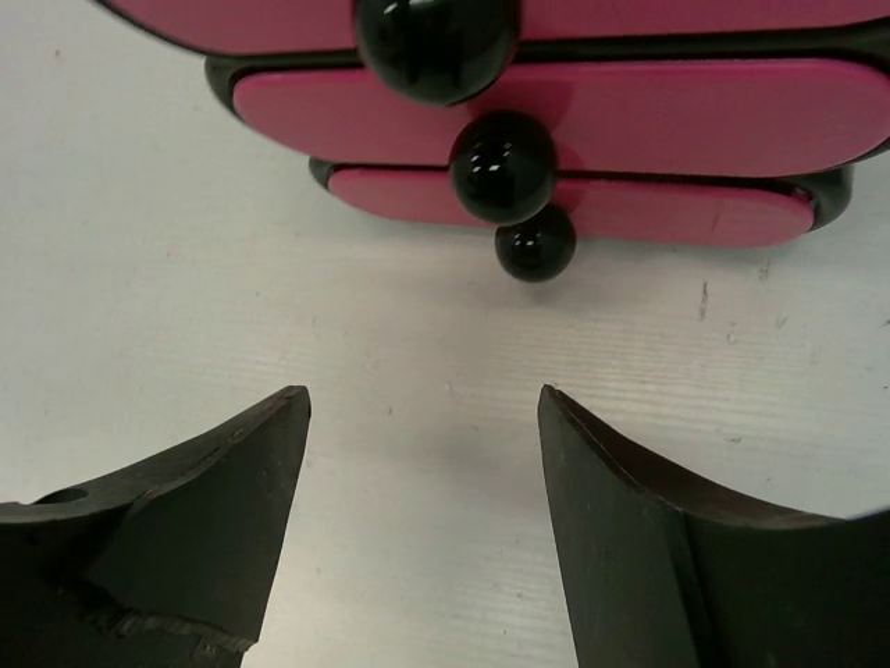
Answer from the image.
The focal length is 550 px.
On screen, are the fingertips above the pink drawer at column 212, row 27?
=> No.
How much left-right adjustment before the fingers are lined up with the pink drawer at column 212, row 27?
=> 5.0 cm to the left to line up with the pink drawer at column 212, row 27.
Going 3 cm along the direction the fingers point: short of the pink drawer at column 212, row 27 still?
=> yes
